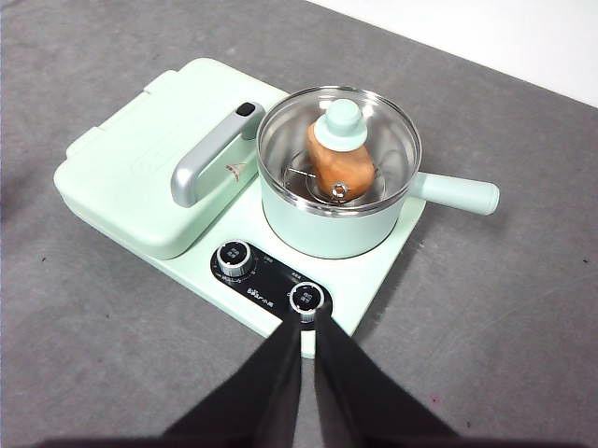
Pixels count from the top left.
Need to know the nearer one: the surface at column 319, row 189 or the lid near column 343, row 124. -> The lid near column 343, row 124.
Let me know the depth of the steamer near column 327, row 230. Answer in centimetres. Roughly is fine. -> About 39 cm.
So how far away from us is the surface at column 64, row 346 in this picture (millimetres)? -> About 429 mm.
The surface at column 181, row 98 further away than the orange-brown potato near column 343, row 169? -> Yes.
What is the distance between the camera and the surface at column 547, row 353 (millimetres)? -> About 442 mm.
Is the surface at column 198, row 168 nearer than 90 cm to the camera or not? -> Yes.
